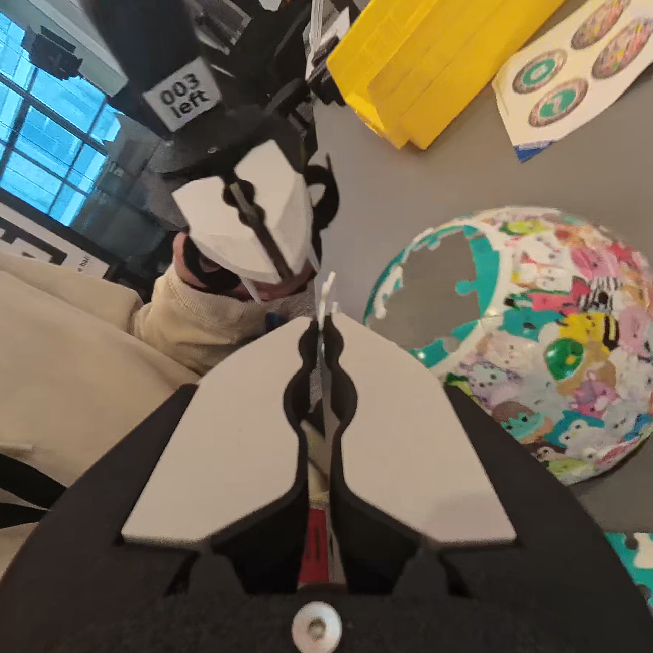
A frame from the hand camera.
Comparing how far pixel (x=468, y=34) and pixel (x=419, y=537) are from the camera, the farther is pixel (x=468, y=34).
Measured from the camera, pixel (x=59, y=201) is 4545 mm away.
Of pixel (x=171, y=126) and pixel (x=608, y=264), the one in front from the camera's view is pixel (x=608, y=264).
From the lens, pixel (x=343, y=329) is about 116 mm away.
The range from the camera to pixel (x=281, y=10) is 1725 mm.
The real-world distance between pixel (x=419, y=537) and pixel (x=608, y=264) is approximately 125 mm.
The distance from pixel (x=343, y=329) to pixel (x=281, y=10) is 2058 mm.
